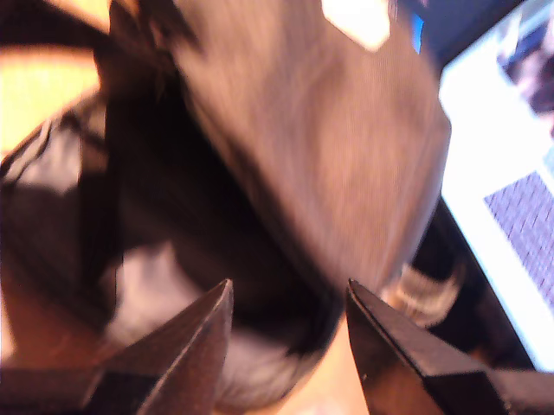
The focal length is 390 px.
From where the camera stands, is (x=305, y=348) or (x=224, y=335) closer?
(x=224, y=335)

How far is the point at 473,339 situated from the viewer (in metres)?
0.601

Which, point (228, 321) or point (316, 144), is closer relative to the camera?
point (228, 321)

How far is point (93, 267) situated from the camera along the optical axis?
0.939 feet

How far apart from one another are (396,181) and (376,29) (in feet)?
0.351

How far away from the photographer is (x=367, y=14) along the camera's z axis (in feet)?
0.861

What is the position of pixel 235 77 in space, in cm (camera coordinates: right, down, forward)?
(-2.1, -5.7, 16.9)

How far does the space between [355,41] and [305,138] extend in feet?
0.302

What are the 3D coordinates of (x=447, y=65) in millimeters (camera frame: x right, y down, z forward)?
(220, -194, 528)

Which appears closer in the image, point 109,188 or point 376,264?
point 376,264

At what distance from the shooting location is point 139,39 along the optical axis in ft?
0.521

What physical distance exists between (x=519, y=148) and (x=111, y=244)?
45.0 cm

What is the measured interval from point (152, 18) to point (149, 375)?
13.6 centimetres

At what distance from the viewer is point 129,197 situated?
0.310 metres

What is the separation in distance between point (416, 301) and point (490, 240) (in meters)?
0.134

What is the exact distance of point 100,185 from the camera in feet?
1.017

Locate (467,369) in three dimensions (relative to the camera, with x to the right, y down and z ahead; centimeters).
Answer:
(3.6, 3.1, 7.6)

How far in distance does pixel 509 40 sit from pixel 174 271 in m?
0.464

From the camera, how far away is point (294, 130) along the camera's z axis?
197 millimetres

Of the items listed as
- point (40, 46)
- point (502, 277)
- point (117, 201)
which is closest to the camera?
point (40, 46)

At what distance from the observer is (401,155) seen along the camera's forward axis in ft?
0.794

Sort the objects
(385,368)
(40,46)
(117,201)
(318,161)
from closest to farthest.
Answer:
(385,368)
(40,46)
(318,161)
(117,201)

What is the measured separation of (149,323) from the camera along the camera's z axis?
0.288 metres
